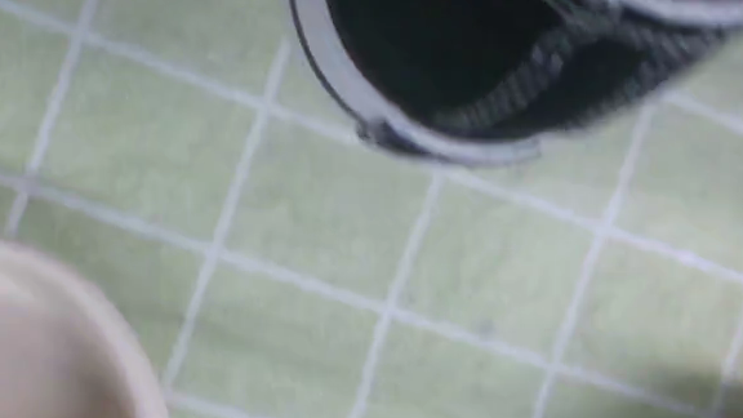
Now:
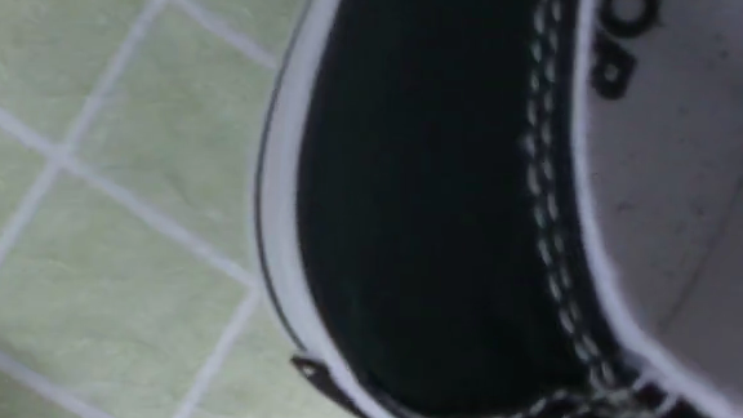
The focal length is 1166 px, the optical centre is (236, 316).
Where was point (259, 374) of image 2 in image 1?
[280, 173]
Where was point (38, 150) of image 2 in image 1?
[61, 32]
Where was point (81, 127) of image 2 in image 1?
[90, 4]
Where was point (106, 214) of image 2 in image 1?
[126, 69]
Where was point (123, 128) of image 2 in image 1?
out of view
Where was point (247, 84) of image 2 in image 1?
out of view
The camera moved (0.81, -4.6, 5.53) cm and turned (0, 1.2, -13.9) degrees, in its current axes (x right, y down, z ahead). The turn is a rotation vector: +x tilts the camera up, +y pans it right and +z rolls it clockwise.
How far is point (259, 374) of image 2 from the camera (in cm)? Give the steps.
Same point in image 1: (280, 173)
Lens distortion: small
Corrected for the turn = (280, 173) rotated by (0, -1.2, 13.9) degrees = (289, 185)
Disparity in y = 185 − 374 = -189 px
Pixels from centre = 185 − 316 = -131 px
Depth = (focal length × move down − pixels from centre × move ahead) / disparity = (1166 × (-4.6) − (-131) × 5.53) / (-189) = (-5363.6 − (-724.43)) / (-189) = -4639.17 / (-189) = 24.5 cm
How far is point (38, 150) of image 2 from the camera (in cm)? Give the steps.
Same point in image 1: (61, 32)
Lens distortion: small
Corrected for the turn = (61, 32) rotated by (0, -1.2, 13.9) degrees = (110, -6)
Disparity in y = -6 − 150 = -156 px
Pixels from centre = -6 − 316 = -322 px
Depth = (focal length × move down − pixels from centre × move ahead) / disparity = (1166 × (-4.6) − (-322) × 5.53) / (-156) = (-5363.6 − (-1780.66)) / (-156) = -3582.94 / (-156) = 23.0 cm
